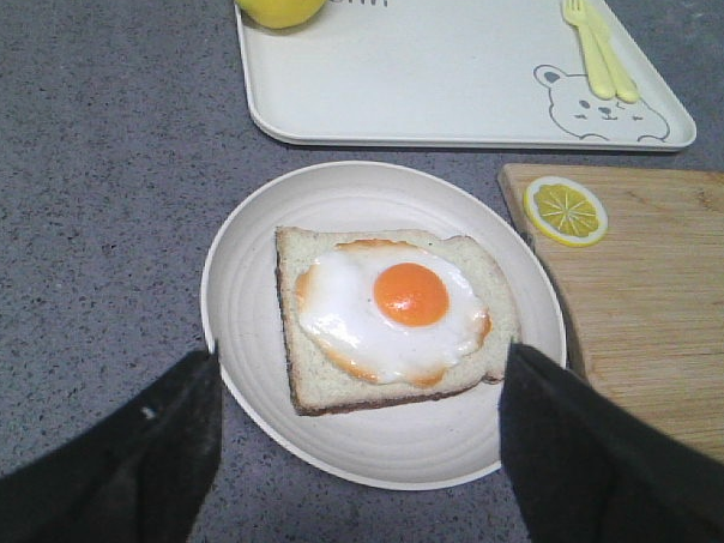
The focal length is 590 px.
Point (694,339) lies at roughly 364 mm from the camera.
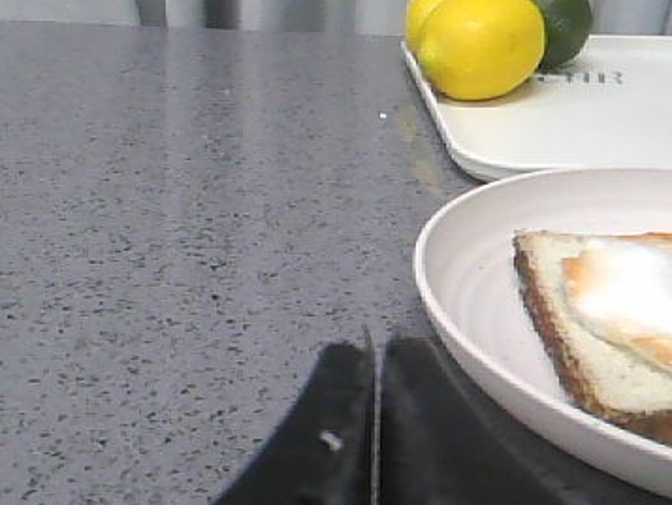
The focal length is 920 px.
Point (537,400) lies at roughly 224 mm from the camera.
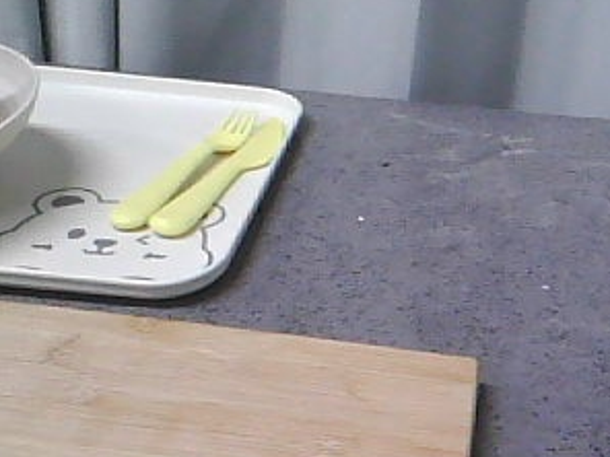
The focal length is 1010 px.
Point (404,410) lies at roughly 396 mm from the camera.
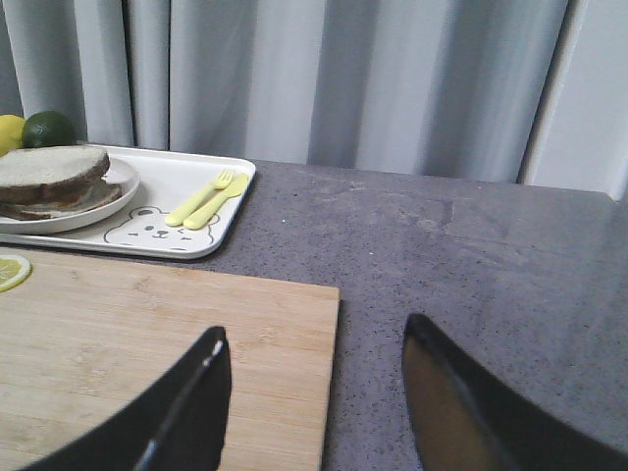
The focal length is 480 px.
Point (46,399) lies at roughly 311 mm from the camera.
